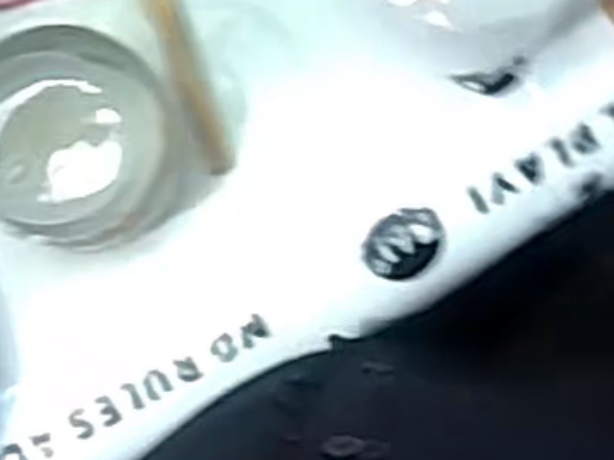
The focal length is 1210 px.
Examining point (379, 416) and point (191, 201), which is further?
point (191, 201)

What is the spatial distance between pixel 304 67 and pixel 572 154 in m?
0.115

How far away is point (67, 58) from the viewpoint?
456mm

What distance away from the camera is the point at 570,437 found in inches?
15.49

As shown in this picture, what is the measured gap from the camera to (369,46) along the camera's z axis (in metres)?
0.506

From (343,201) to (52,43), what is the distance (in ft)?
0.438

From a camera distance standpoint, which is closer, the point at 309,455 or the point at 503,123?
the point at 309,455

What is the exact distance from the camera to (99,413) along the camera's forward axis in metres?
0.491

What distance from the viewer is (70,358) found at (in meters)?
0.492

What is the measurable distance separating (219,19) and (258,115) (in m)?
0.043

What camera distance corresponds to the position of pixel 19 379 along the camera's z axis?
491mm

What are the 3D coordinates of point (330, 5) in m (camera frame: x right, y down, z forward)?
(0.009, -0.093, 0.507)

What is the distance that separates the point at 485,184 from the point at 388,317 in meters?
0.067

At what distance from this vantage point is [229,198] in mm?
497

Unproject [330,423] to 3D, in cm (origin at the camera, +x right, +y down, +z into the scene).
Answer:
(0.7, 6.1, 38.2)

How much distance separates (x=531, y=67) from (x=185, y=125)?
0.143 meters

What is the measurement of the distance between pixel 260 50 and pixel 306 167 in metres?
0.052

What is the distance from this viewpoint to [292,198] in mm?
499

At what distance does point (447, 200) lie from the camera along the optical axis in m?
0.499

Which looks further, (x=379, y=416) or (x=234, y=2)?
(x=234, y=2)

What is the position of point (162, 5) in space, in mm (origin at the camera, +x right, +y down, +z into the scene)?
(-59, -92, 499)
